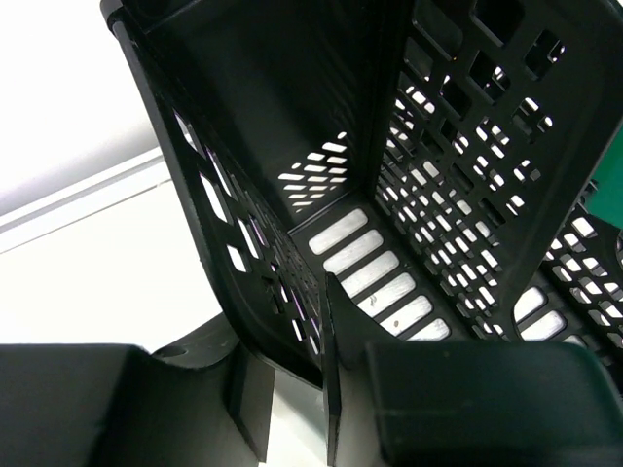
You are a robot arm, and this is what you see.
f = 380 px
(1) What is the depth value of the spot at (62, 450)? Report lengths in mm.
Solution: approx. 29 mm
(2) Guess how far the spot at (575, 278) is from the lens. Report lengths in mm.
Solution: approx. 295 mm
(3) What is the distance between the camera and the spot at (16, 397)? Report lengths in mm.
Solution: approx. 31 mm
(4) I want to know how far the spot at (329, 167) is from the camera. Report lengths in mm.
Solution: approx. 286 mm
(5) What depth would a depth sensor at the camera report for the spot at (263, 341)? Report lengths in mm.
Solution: approx. 88 mm
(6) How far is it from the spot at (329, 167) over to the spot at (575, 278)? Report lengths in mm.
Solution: approx. 211 mm
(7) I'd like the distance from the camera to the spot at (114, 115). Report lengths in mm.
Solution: approx. 362 mm
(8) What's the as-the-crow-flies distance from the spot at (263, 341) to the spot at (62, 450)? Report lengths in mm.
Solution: approx. 60 mm
